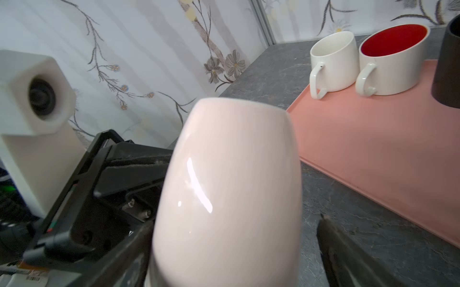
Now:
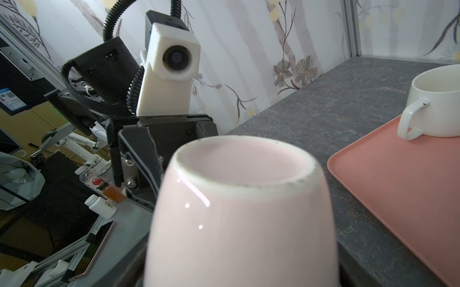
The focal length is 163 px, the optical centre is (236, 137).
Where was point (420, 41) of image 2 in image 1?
[312, 24]
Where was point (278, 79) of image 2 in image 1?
[212, 76]
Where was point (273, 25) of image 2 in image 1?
[192, 25]
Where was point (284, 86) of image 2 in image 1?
[220, 82]
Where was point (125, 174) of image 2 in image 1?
moved
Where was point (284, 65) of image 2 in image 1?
[214, 62]
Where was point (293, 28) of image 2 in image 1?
[212, 25]
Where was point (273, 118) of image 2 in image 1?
hidden
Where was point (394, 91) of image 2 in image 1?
[304, 65]
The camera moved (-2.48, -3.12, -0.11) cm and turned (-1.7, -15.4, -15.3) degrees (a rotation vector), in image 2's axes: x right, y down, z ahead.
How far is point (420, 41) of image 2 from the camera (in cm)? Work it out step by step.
Match in image 1: (312, 24)
Lens distortion: small, but non-square pixels can throw off triangulation
Depth by eye ≈ 46.8 cm
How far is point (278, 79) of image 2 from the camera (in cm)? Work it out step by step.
Match in image 1: (212, 76)
Lens distortion: small
With the camera's turn undone = (212, 76) rotated by (1.7, 15.4, 15.3) degrees = (274, 71)
Shift in y = 71 - 79 = -8 px, too small to triangulate
Depth by eye ≈ 70.1 cm
